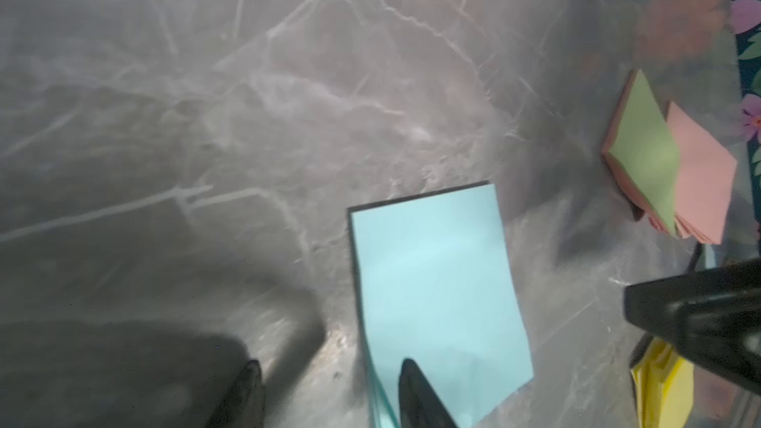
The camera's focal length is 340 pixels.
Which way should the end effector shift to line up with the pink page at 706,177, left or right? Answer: Right, no doubt.
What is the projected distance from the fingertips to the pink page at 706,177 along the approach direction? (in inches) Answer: Still 7.2 in.
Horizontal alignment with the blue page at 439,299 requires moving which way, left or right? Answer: Right for the blue page at 439,299.
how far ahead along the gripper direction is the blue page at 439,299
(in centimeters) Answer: 3.7 cm ahead.
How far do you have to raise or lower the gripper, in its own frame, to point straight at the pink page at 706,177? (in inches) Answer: Move 1.3 in down.
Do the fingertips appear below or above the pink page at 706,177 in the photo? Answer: In the photo, the fingertips are below the pink page at 706,177.
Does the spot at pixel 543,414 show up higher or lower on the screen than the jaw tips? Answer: The spot at pixel 543,414 is lower in the camera image.
